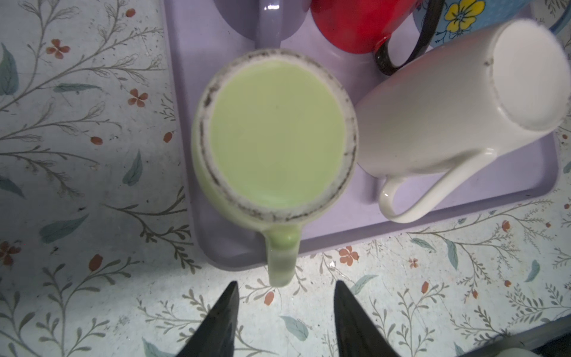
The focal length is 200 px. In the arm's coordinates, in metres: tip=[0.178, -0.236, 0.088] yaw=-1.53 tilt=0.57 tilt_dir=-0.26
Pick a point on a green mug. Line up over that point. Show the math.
Green mug: pixel (274, 139)
Where the gripper would land: (266, 250)
Error right in the picture ≈ -0.009 m, ignoring height (the point only appears right of the landing spot because of the viewpoint)
Error up in the picture ≈ 0.061 m
Picture right, in the arm's axes = (cos(yaw), sin(yaw)) = (cos(-1.53), sin(-1.53)) = (0.041, -0.999)
Picture up, in the arm's axes = (-sin(yaw), cos(yaw)) = (0.999, 0.041)
Move = error right * picture right + error up * picture up = -0.009 * (0.041, -0.999) + 0.061 * (0.999, 0.041) = (0.061, 0.011) m
Goal = tip + move = (0.178, -0.236) + (0.061, 0.011) = (0.239, -0.225) m
Length of the move = sqrt(0.061^2 + 0.011^2) = 0.062 m
Already lined up (within 0.02 m)? 0.062 >= 0.02, so no
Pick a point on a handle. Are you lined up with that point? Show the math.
Handle: pixel (478, 160)
Where the gripper would land: (266, 250)
Error right in the picture ≈ 0.105 m
Error up in the picture ≈ 0.061 m
Picture right, in the arm's axes = (cos(yaw), sin(yaw)) = (cos(-1.53), sin(-1.53)) = (0.041, -0.999)
Picture up, in the arm's axes = (-sin(yaw), cos(yaw)) = (0.999, 0.041)
Move = error right * picture right + error up * picture up = 0.105 * (0.041, -0.999) + 0.061 * (0.999, 0.041) = (0.065, -0.102) m
Goal = tip + move = (0.178, -0.236) + (0.065, -0.102) = (0.243, -0.338) m
Length of the move = sqrt(0.065^2 + (-0.102)^2) = 0.121 m
Lined up (within 0.02 m)? 0.121 >= 0.02, so no
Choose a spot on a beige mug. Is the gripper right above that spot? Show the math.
Beige mug: pixel (478, 98)
Where the gripper would land: (266, 250)
Error right in the picture ≈ 0.089 m
Error up in the picture ≈ 0.085 m
Picture right, in the arm's axes = (cos(yaw), sin(yaw)) = (cos(-1.53), sin(-1.53)) = (0.041, -0.999)
Picture up, in the arm's axes = (-sin(yaw), cos(yaw)) = (0.999, 0.041)
Move = error right * picture right + error up * picture up = 0.089 * (0.041, -0.999) + 0.085 * (0.999, 0.041) = (0.089, -0.085) m
Goal = tip + move = (0.178, -0.236) + (0.089, -0.085) = (0.267, -0.321) m
Length of the move = sqrt(0.089^2 + (-0.085)^2) = 0.123 m
Lined up (within 0.02 m)? 0.123 >= 0.02, so no
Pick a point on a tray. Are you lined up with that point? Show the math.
Tray: pixel (205, 43)
Where the gripper would land: (266, 250)
Error right in the picture ≈ -0.051 m
Error up in the picture ≈ 0.161 m
Picture right, in the arm's axes = (cos(yaw), sin(yaw)) = (cos(-1.53), sin(-1.53)) = (0.041, -0.999)
Picture up, in the arm's axes = (-sin(yaw), cos(yaw)) = (0.999, 0.041)
Move = error right * picture right + error up * picture up = -0.051 * (0.041, -0.999) + 0.161 * (0.999, 0.041) = (0.159, 0.058) m
Goal = tip + move = (0.178, -0.236) + (0.159, 0.058) = (0.337, -0.178) m
Length of the move = sqrt(0.159^2 + 0.058^2) = 0.169 m
Lined up (within 0.02 m)? 0.169 >= 0.02, so no
